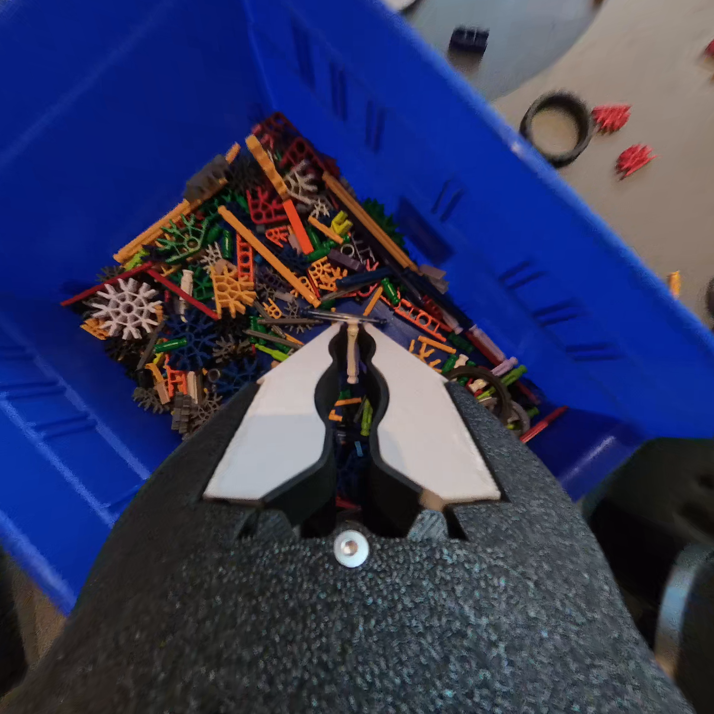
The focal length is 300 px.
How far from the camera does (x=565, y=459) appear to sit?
0.153m

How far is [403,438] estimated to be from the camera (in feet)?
0.250

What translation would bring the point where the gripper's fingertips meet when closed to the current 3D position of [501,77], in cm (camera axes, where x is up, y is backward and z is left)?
(17.0, -4.7, -9.5)

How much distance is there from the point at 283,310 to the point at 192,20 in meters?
0.137

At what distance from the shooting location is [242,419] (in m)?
0.082

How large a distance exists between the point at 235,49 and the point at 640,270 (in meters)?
0.205

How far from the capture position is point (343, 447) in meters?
0.191

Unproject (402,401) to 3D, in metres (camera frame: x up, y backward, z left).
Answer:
(-0.013, -0.088, -0.013)

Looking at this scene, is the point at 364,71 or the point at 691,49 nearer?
the point at 364,71

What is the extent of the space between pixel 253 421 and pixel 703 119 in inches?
12.87

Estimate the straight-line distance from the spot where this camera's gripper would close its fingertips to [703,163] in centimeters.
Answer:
25.5

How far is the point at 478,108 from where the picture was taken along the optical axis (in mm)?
96

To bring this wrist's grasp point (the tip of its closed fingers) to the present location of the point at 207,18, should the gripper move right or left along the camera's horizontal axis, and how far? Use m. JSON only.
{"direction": "left", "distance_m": 0.067}

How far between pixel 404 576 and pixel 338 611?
11 millimetres

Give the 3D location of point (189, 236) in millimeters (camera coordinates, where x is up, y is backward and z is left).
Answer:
(77, -190, 107)

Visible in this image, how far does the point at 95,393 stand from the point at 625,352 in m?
0.251

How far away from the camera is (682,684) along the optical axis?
10.3cm

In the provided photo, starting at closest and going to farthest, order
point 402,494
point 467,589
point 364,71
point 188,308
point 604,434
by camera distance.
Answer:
point 467,589 < point 402,494 < point 364,71 < point 604,434 < point 188,308

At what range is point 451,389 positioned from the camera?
9.2 centimetres

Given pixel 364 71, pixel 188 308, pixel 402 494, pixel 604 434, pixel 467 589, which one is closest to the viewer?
pixel 467 589

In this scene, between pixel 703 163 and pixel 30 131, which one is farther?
pixel 703 163

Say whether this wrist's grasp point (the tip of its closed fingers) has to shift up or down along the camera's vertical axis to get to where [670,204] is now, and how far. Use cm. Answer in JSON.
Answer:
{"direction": "up", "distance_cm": 8.4}

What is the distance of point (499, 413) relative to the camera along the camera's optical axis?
0.578 ft

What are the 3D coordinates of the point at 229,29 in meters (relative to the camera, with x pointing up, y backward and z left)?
(0.157, -0.143, 0.061)

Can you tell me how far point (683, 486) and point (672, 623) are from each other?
0.315ft

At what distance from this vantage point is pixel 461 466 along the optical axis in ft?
0.228

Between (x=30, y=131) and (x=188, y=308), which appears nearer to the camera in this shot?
(x=30, y=131)
